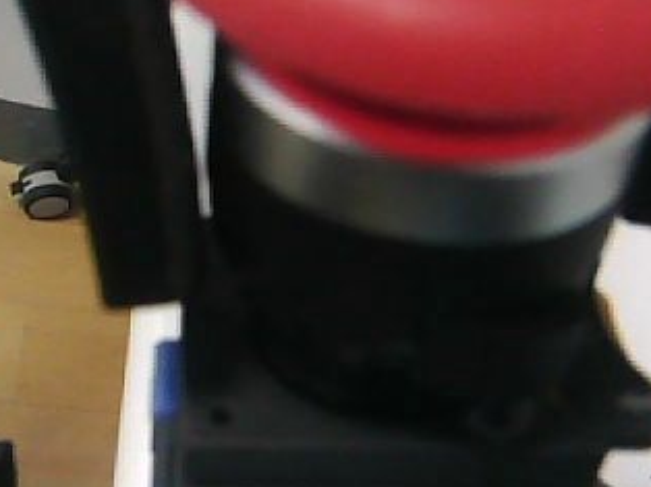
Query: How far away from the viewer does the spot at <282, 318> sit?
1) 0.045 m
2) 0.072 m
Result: 2
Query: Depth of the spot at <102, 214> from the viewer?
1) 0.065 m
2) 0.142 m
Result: 1
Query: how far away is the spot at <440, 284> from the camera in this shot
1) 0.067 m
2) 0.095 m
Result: 1
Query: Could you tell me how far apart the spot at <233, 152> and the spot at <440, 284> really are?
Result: 0.016 m
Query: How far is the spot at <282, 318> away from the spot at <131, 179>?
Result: 0.015 m
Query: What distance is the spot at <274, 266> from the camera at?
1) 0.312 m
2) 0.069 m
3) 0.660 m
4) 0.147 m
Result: 2
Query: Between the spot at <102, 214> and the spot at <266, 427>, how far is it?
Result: 0.020 m
